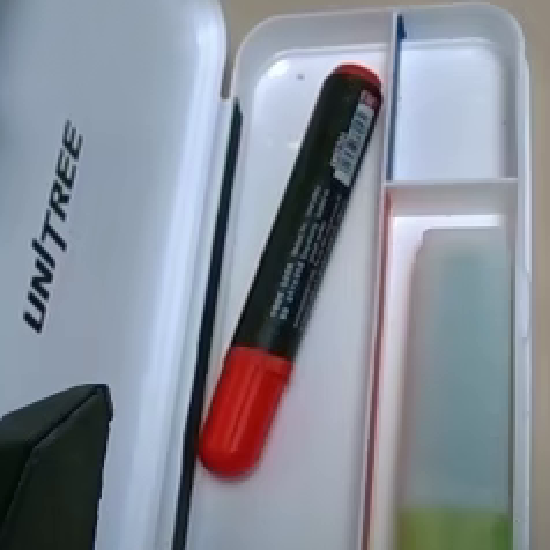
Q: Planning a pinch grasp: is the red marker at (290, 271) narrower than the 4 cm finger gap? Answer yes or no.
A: yes
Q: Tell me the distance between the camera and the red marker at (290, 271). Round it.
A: 24 cm
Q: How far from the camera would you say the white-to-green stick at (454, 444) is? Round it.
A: 23 cm
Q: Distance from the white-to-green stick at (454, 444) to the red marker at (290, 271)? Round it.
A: 6 cm
